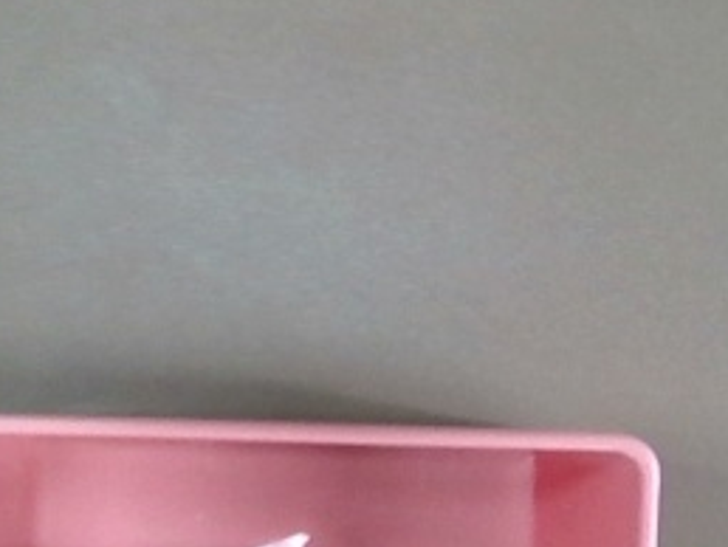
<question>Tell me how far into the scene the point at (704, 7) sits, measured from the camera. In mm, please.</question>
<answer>287 mm</answer>
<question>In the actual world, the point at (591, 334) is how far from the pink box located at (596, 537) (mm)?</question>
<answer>62 mm</answer>
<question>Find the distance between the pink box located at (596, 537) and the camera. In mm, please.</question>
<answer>238 mm</answer>
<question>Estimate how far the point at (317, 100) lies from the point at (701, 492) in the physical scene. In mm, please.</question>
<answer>140 mm</answer>
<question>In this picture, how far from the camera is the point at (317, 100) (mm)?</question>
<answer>280 mm</answer>
